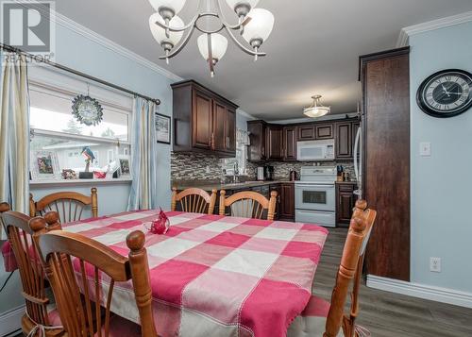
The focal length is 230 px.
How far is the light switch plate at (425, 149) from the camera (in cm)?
201.8
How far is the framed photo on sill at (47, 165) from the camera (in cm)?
180.8
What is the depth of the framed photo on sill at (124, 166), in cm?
242.0
